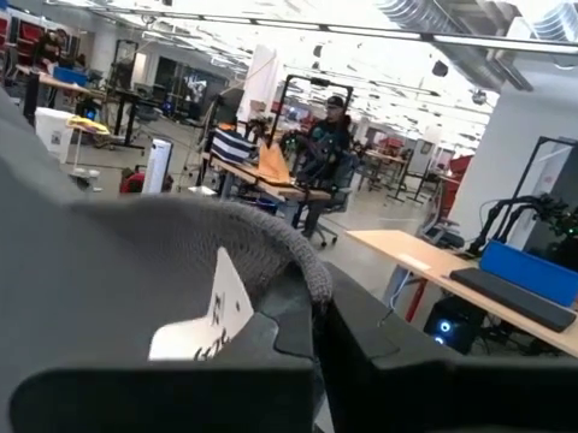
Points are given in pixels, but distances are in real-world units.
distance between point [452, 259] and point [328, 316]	2.93 m
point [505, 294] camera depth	2.22 m
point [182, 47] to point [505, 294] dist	4.89 m
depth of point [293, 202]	3.76 m
